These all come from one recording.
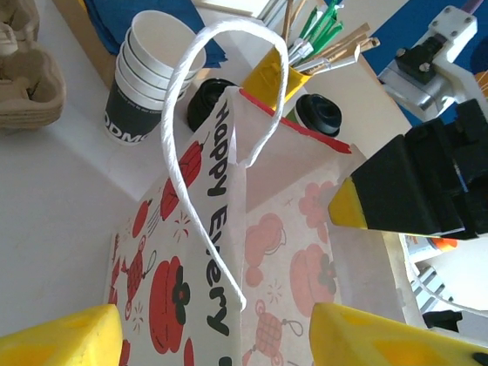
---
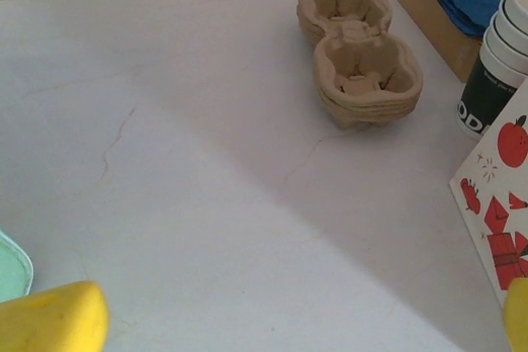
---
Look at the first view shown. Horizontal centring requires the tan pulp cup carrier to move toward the right.
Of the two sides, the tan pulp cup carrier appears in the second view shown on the right.
